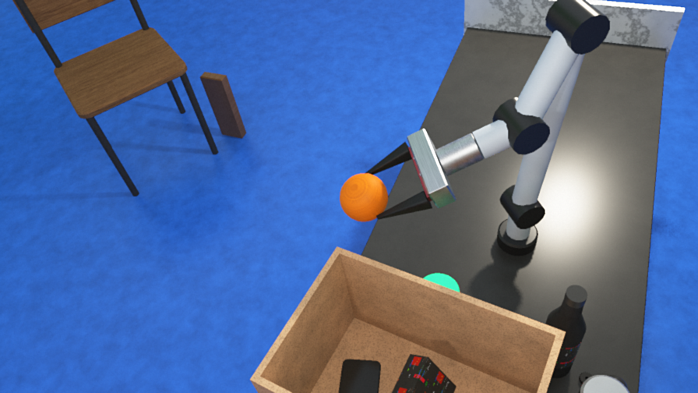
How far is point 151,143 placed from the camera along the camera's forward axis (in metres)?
2.58

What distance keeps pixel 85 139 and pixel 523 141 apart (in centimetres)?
238.8

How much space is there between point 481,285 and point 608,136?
21.15 inches

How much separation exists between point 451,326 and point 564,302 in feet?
0.61

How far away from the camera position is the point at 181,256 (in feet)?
6.94

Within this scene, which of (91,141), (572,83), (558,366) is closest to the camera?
(572,83)

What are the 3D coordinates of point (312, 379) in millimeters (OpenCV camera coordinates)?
(-65, 328, 998)

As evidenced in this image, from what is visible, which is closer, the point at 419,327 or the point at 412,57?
the point at 419,327

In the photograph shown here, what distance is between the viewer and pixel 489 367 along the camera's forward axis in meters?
0.97

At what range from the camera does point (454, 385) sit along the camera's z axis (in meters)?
0.94

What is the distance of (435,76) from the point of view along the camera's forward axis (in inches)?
104.61

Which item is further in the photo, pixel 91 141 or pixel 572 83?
pixel 91 141

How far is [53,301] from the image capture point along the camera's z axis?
204.8 cm

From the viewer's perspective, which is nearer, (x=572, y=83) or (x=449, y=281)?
(x=572, y=83)

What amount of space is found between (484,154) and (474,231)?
0.37 metres

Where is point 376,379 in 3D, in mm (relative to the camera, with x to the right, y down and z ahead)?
(50, 329, 1001)

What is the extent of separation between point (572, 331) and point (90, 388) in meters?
1.56

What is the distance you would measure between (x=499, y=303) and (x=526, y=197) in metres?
0.21

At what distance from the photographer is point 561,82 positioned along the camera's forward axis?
822 millimetres

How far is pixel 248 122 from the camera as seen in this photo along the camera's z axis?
2.60 meters

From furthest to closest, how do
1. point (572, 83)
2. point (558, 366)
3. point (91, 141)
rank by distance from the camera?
point (91, 141) > point (558, 366) > point (572, 83)

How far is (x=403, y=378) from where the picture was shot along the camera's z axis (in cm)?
90.8

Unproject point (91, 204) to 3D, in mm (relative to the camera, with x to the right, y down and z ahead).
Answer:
(-1094, 35, 2362)
